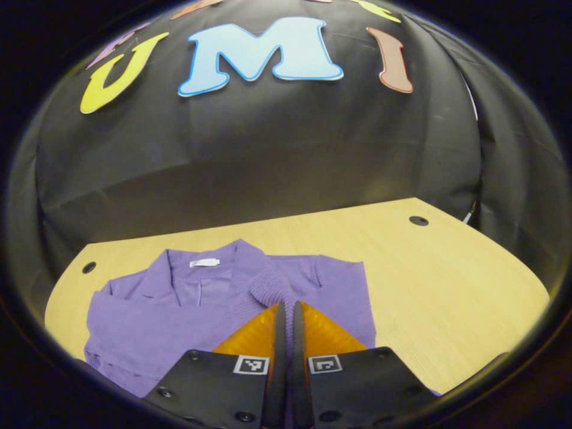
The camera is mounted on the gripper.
| pixel (347, 179) depth | 0.50 m |
| pixel (398, 245) depth | 0.34 m |
| pixel (273, 317) depth | 0.12 m |
